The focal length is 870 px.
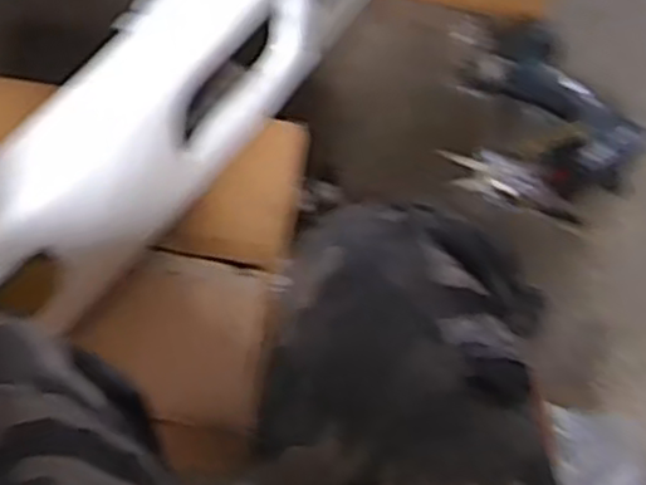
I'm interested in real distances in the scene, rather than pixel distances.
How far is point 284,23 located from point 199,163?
0.16 metres

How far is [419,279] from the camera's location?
611 mm

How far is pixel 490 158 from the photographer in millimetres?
1148

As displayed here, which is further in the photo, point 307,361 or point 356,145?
point 356,145

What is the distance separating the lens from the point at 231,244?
0.88m

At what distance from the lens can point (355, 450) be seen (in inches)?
22.56

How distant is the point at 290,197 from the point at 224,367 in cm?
19.5

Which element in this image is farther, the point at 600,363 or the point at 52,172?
the point at 600,363

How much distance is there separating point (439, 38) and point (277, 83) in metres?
0.43

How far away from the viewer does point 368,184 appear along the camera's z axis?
1.18 m

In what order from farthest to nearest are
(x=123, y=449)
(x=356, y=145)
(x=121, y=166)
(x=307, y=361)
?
(x=356, y=145) > (x=121, y=166) > (x=307, y=361) > (x=123, y=449)

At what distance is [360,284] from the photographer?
0.61 meters

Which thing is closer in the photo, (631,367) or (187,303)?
(187,303)

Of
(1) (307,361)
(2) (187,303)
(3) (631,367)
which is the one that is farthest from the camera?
(3) (631,367)

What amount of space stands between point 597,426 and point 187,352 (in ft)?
1.50

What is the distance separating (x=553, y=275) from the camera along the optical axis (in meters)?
1.12

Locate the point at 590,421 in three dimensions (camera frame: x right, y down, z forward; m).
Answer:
(0.284, 0.193, 0.979)

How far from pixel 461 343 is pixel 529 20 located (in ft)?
2.45

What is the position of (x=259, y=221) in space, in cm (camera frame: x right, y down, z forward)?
(-6.5, -2.1, 88.2)

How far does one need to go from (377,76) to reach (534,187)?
0.26 metres

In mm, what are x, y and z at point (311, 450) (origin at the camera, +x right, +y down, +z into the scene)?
(-9, 143, 600)

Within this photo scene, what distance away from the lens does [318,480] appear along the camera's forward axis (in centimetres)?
58.4

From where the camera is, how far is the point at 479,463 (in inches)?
21.67
